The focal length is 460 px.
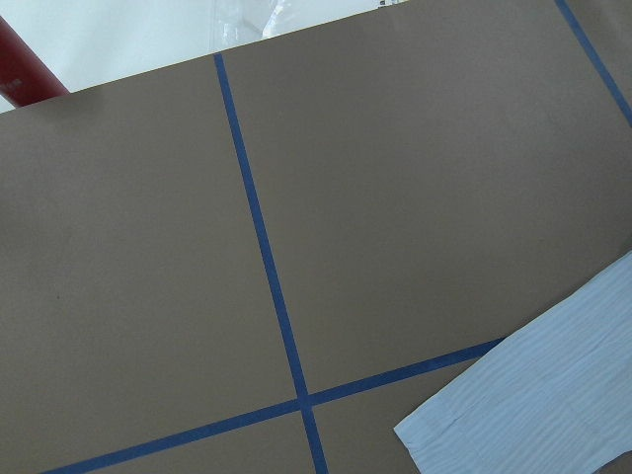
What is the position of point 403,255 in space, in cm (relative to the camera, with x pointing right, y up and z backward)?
(8.4, -1.5, -44.2)

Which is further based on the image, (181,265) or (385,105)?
(385,105)

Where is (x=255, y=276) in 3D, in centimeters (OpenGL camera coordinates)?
(-5.9, -3.5, -44.5)

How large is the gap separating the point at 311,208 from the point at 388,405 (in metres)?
0.199

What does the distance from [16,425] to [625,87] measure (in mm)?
692

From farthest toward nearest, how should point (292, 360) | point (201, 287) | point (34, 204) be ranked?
point (34, 204) → point (201, 287) → point (292, 360)

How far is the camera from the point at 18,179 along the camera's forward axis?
496mm

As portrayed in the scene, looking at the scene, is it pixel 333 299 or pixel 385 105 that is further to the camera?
pixel 385 105

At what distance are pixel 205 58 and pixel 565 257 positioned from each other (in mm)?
439

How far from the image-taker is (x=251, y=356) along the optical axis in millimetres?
420

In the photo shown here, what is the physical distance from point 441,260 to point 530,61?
0.833 feet

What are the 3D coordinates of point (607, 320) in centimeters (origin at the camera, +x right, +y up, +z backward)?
(26.0, -7.2, -40.9)

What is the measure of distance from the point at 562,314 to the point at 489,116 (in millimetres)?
214

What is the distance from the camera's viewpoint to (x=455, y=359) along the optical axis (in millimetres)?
409

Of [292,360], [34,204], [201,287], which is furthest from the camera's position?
[34,204]

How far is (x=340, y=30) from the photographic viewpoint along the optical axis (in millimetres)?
534

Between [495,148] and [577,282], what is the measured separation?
15.3 centimetres

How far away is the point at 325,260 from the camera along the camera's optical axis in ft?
1.461

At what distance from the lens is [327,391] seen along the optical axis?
0.407m

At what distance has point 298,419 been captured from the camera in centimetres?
40.1

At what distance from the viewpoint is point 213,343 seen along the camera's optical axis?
1.399 ft

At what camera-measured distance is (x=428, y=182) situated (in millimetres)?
465
